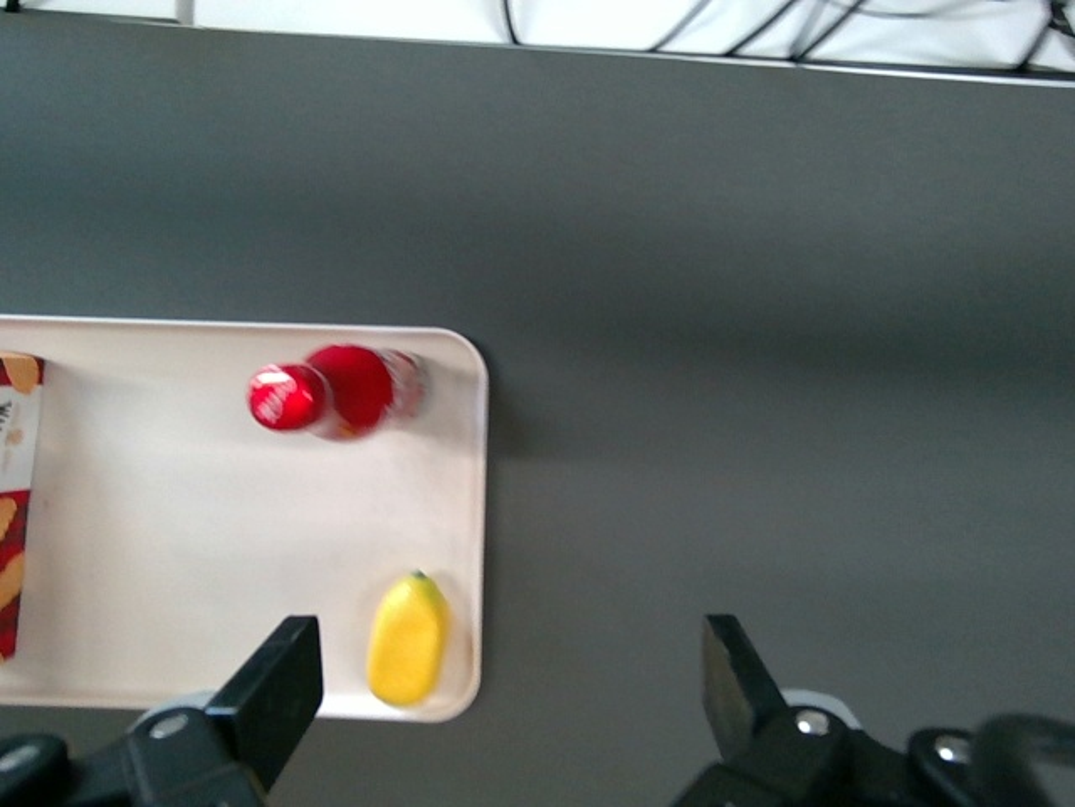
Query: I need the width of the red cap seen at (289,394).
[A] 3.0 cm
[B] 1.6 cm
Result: [A]
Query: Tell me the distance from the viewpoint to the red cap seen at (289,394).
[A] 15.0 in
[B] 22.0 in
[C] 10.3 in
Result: [C]
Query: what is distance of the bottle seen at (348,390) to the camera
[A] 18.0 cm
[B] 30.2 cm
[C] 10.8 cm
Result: [B]
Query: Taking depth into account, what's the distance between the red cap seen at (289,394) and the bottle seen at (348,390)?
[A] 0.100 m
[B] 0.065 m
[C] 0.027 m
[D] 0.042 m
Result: [D]
